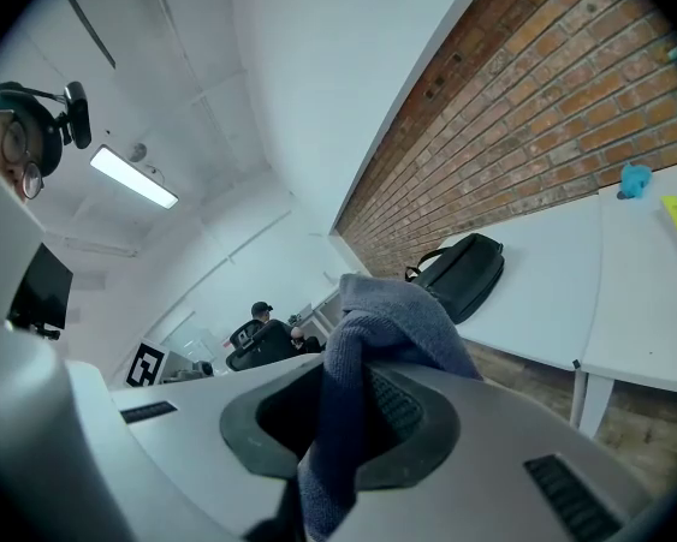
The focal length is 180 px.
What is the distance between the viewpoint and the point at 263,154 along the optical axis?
2560 millimetres

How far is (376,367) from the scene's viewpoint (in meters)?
0.087

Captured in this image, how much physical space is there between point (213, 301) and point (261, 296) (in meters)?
0.851

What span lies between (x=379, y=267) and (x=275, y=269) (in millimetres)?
1580

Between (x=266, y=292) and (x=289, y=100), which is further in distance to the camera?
(x=266, y=292)

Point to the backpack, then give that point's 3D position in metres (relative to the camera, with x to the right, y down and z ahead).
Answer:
(465, 271), at (0.335, 0.002, 0.417)

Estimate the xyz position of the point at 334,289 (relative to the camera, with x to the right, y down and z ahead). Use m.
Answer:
(-0.054, 0.269, 2.667)

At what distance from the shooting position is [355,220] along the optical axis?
2.012 metres

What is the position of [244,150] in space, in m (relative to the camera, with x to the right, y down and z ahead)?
(-1.416, -1.783, 2.220)

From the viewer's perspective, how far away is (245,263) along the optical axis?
8.921ft

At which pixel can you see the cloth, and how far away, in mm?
(343, 391), 86 mm

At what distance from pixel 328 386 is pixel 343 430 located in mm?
28

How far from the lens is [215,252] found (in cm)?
266.5

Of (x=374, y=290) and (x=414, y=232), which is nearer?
(x=374, y=290)

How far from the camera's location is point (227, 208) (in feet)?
8.909

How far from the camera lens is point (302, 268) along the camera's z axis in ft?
9.200

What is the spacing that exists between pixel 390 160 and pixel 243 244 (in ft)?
8.404

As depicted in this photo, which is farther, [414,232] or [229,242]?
[229,242]

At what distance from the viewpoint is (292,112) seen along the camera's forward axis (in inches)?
44.91
